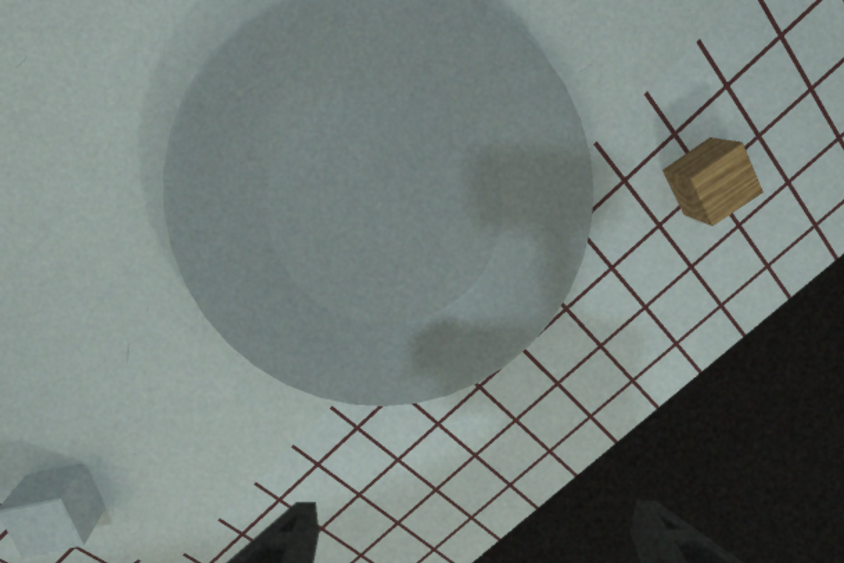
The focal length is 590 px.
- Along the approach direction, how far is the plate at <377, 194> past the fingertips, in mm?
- 261 mm
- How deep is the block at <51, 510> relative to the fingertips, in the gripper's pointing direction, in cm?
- 19.3 cm
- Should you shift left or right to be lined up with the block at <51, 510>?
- left
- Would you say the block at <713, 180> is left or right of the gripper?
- right
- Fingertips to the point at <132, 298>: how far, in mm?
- 313 mm
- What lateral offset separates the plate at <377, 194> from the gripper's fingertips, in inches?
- left 1.6 in
